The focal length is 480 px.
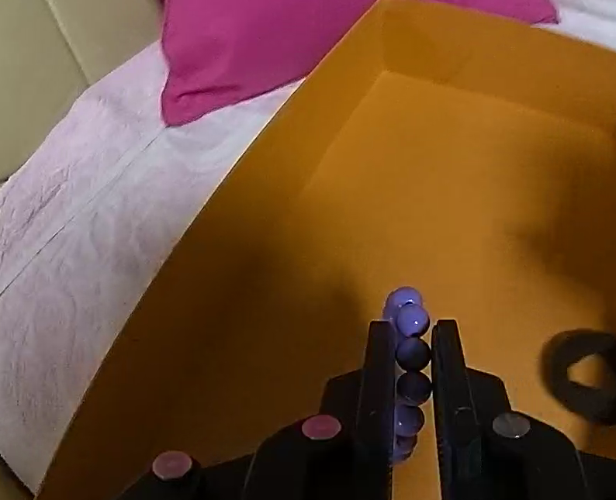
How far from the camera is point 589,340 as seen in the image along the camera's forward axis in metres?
0.181

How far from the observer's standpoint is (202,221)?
0.587 feet

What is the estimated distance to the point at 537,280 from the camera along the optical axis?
206 millimetres

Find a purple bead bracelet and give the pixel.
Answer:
(410, 356)

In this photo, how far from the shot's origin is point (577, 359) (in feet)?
0.582

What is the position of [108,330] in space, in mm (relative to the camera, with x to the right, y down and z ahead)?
(-103, 42, 227)

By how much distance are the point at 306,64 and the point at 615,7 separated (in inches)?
16.08

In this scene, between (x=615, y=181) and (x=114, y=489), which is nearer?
(x=114, y=489)

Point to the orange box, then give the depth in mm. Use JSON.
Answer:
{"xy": [484, 177], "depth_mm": 247}

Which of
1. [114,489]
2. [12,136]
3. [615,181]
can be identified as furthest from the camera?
[12,136]

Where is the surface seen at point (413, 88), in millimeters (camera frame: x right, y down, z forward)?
(68, -107, 296)

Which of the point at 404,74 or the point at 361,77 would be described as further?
the point at 404,74

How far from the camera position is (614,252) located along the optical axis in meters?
0.208

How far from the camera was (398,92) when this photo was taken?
0.969 feet

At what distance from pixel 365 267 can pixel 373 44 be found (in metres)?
0.146

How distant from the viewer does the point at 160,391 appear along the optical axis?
17.9 centimetres

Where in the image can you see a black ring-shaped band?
(600, 375)

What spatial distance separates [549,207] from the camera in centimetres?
23.0

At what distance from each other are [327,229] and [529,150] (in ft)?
0.430

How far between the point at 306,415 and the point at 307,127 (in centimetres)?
13.7
